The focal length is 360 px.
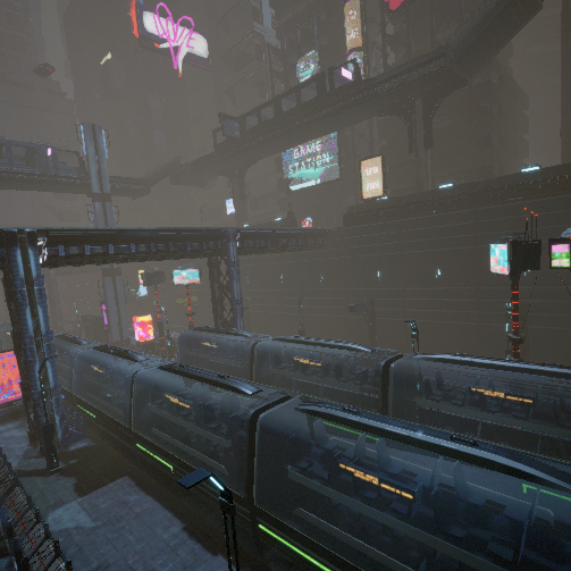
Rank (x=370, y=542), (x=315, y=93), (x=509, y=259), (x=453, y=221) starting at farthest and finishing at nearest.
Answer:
(x=315, y=93), (x=453, y=221), (x=509, y=259), (x=370, y=542)

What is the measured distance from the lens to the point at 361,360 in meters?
31.9

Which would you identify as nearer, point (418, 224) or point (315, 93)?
point (418, 224)

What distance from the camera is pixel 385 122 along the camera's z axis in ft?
143

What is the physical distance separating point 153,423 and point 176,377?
2.36m

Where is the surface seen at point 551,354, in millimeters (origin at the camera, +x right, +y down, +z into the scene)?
(18674, 4935, 26006)

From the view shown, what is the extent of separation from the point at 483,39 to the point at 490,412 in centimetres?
2867

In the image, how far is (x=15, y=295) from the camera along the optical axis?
59.3 ft

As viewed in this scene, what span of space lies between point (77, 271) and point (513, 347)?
6908 centimetres

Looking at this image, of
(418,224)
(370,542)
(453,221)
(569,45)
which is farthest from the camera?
(569,45)

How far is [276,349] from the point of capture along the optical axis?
21.8m

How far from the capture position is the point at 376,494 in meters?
8.52

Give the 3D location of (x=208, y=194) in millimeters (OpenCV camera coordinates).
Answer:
(-16020, -18572, 75237)

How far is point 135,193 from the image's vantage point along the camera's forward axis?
164 ft

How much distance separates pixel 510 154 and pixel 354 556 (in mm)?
44710

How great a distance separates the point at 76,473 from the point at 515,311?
21888mm

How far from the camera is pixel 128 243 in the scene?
74.7 ft

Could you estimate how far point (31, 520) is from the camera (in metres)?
12.8

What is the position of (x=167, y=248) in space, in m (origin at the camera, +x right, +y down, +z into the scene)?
(-7.96, -2.47, 24.28)

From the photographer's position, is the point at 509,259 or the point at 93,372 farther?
the point at 93,372

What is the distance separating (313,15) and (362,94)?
68.5 feet

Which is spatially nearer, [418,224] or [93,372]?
[93,372]

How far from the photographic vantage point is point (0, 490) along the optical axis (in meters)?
15.2
